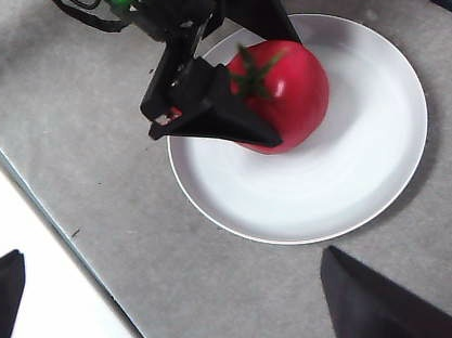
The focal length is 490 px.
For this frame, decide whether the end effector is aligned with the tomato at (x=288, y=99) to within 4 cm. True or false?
false

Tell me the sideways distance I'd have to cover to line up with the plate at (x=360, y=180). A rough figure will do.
Relative to the jaws, the side-to-side position of the plate at (x=360, y=180) is 13 cm right.

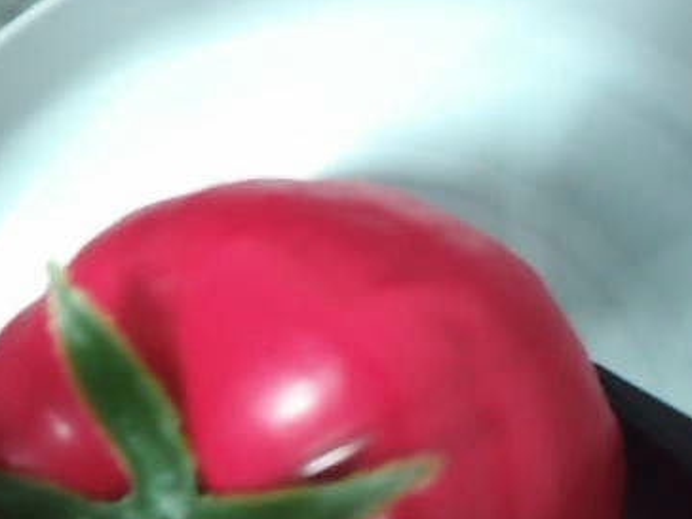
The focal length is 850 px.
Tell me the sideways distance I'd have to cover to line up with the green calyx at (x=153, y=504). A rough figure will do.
Relative to the jaws, the side-to-side position of the green calyx at (x=153, y=504) is 1 cm left.

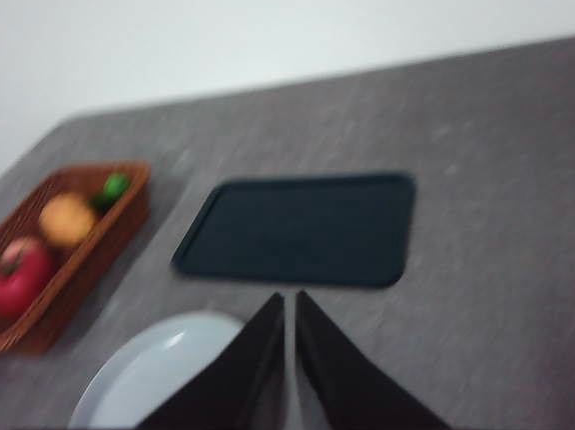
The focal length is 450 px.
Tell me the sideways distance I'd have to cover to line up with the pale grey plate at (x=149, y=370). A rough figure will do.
Relative to the jaws, the side-to-side position of the pale grey plate at (x=149, y=370) is 13 cm left.

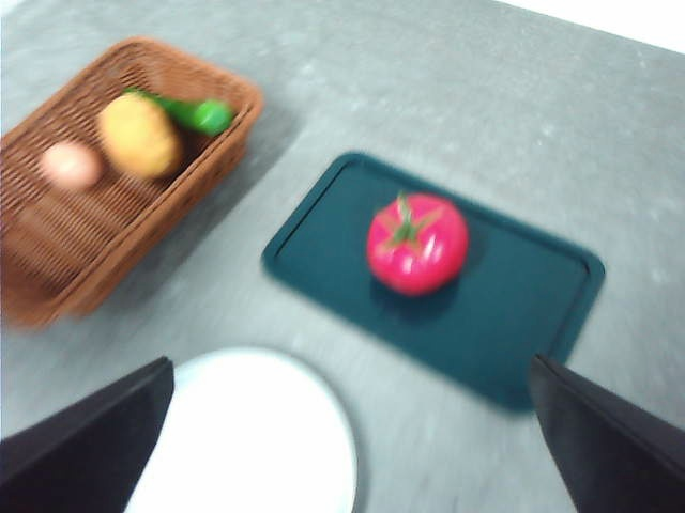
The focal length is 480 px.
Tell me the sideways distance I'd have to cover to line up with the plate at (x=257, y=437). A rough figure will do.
Relative to the jaws, the side-to-side position of the plate at (x=257, y=437) is 7 cm left.

